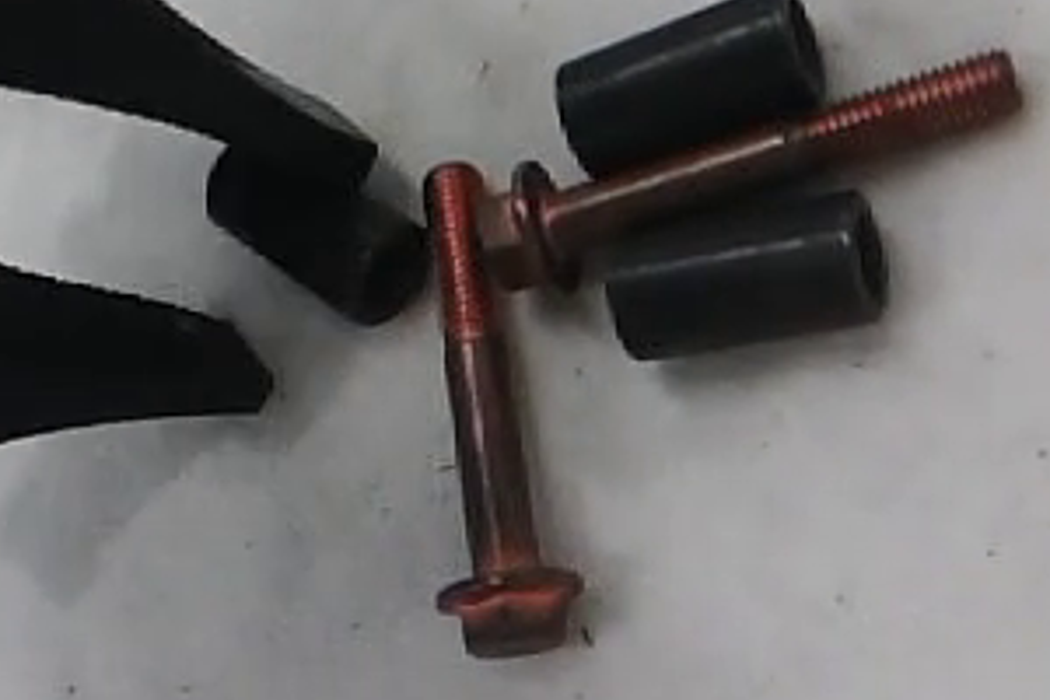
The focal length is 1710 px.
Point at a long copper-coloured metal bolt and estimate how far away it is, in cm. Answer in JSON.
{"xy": [540, 225], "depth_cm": 23.5}
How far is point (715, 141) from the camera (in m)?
0.23
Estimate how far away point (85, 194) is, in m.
0.29
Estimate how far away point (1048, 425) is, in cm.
20.9
